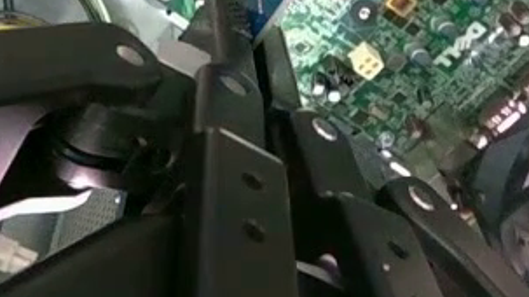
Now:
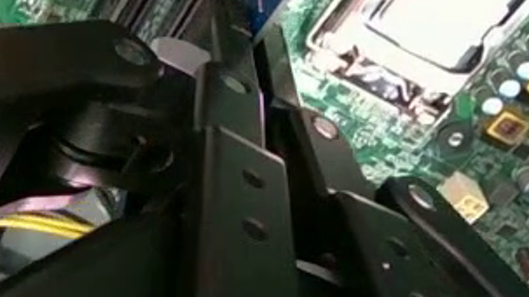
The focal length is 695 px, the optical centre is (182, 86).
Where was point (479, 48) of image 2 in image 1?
out of view
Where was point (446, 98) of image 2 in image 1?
out of view
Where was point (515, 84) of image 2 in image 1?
out of view
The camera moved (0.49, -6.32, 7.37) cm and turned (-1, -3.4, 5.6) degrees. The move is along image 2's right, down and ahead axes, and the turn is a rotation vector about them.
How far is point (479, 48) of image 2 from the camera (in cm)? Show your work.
Same point in image 1: out of view, so can't triangulate
Estimated depth ≈ 20.2 cm
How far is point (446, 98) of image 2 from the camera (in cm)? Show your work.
Same point in image 1: out of view, so can't triangulate
Estimated depth ≈ 21.3 cm
